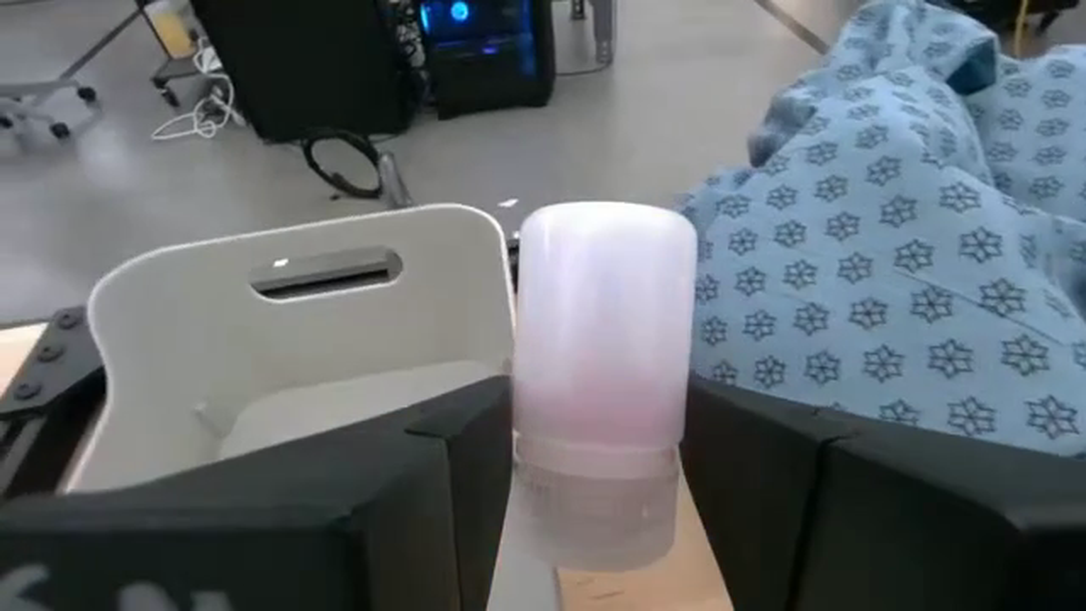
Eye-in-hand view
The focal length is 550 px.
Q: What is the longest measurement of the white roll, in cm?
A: 6.0
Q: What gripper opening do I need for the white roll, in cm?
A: 3.0
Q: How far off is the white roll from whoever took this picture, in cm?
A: 9.0
